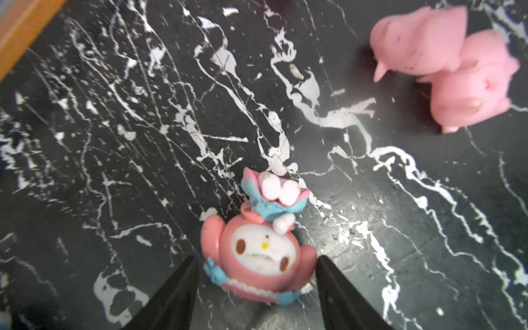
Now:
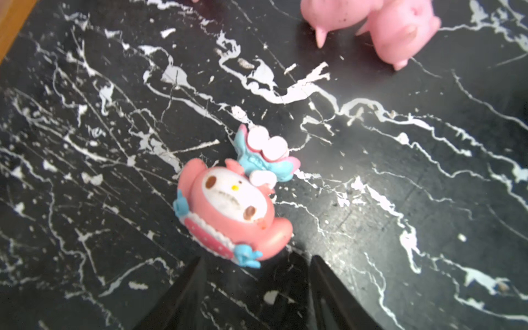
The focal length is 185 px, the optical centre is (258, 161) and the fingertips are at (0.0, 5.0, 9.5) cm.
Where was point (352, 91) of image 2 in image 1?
[390, 137]
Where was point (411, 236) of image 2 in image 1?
[393, 292]
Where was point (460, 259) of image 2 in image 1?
[430, 328]
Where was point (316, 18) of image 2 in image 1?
[383, 52]
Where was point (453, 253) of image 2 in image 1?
[425, 321]
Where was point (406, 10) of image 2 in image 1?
[479, 81]
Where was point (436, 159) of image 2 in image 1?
[446, 233]
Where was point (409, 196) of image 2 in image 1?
[406, 257]
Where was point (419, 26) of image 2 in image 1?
[486, 102]
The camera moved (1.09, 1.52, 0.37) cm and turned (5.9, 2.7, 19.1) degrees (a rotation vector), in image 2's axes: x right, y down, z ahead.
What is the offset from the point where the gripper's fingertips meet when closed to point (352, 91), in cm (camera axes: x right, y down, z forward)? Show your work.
Match in image 1: (390, 137)
Lens distortion: small, but non-square pixels can throw off triangulation
Depth ≈ 12.4 cm
Right of the camera ≈ 6.3 cm
Down from the camera ≈ -4.4 cm
Offset = (right, down, depth) - fingertips = (6.3, -4.4, 12.4) - (0.0, 5.0, 9.5) = (6.3, -9.4, 2.9) cm
Between the fingers? no
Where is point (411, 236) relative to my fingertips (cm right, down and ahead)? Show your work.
Match in image 1: (393, 292)
Lens distortion: small, but non-square pixels can throw off triangulation
Depth ≈ 10.5 cm
Right of the camera ≈ 8.7 cm
Down from the camera ≈ 4.0 cm
Offset = (right, down, depth) - fingertips = (8.7, 4.0, 10.5) - (0.0, 5.0, 9.5) = (8.7, -1.0, 1.0) cm
Between the fingers? no
